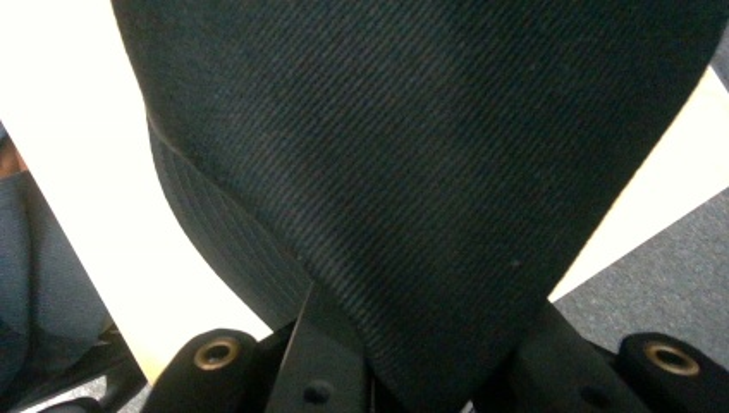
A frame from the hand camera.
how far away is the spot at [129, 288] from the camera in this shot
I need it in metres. About 0.332 metres.
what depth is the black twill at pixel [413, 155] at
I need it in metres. Maybe 0.061 metres.
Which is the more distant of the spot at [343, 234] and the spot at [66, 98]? The spot at [66, 98] is further.
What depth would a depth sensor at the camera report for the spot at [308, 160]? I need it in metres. Roughly 0.065 metres from the viewpoint.
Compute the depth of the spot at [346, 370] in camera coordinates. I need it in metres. 0.061 metres.
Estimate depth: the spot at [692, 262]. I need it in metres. About 0.971 metres from the camera.
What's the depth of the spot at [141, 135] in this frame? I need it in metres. Depth: 0.344 metres.
